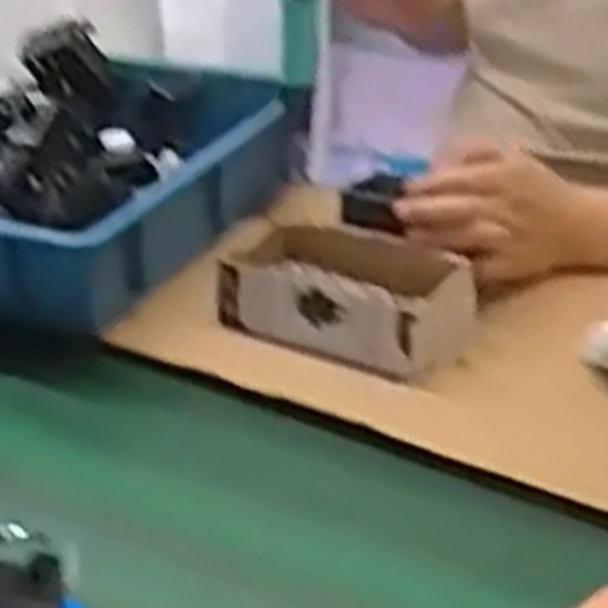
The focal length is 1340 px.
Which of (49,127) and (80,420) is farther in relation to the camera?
(49,127)

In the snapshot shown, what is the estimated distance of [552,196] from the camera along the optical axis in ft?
3.51

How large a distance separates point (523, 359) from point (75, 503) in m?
0.35

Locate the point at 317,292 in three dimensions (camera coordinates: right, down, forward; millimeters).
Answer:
(10, -9, 1001)

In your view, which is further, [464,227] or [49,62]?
[49,62]

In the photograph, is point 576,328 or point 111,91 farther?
point 111,91

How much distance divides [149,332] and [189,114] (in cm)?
31.2

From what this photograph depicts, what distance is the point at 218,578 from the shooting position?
0.86m

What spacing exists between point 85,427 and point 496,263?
34.2 centimetres

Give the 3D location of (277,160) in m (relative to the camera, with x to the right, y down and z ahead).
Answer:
(-0.025, -0.134, 1.256)

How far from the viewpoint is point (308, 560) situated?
86.1 centimetres

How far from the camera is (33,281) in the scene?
1033 mm

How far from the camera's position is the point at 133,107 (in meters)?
1.28

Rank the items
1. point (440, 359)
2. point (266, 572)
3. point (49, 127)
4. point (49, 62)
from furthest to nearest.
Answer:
point (49, 62) > point (49, 127) > point (440, 359) > point (266, 572)

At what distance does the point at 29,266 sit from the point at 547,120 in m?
0.49

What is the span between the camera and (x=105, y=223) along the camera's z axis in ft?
3.28

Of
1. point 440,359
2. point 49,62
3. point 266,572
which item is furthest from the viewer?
point 49,62

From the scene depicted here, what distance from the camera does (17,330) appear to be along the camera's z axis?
3.494 ft

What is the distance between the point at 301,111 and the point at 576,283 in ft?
0.98

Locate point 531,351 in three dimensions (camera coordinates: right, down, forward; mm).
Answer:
(170, 36, 1023)

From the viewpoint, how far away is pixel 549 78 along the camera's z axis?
128.1 cm

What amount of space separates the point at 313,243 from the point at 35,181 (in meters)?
0.23

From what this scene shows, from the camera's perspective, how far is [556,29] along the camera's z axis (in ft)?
4.13
